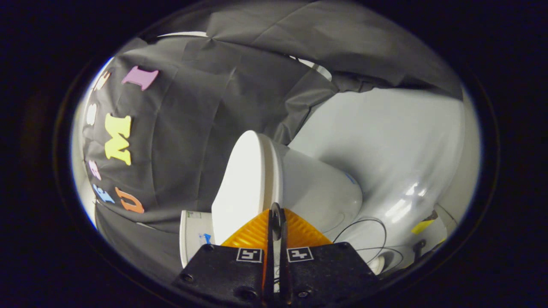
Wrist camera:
What's the camera's distance to the point at (270, 116) (mm)? Digits only.
Answer:
988
Say the depth of the tank at (194, 235). (in mm) Digits only.
Answer:
386
Is the point at (217, 126) at a shallower depth than the point at (275, 59)?
Answer:
No
So how far is the point at (196, 115) from the tank at (194, 235) (mm)? Digits only.
Answer:
810
Which is at a greater distance from the camera, the point at (303, 73) or the point at (250, 112)?
Answer:
point at (250, 112)
Now find how far the point at (204, 77) is from the point at (250, 112). (in mm) Digits only.
Answer:
452
From the camera, how far is the point at (204, 77) (mm)? Digits only.
Answer:
647
